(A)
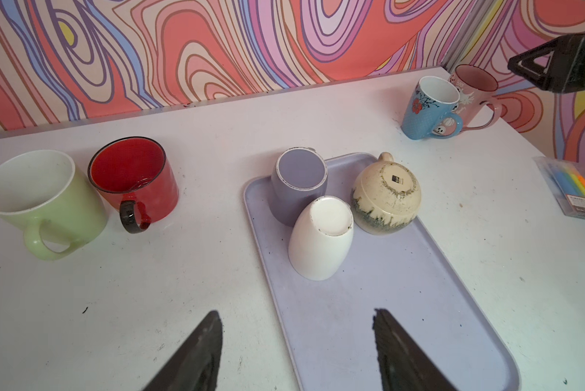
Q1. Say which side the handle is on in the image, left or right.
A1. left

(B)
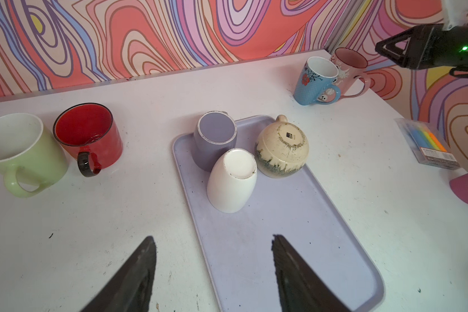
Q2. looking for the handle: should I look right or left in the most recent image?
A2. left

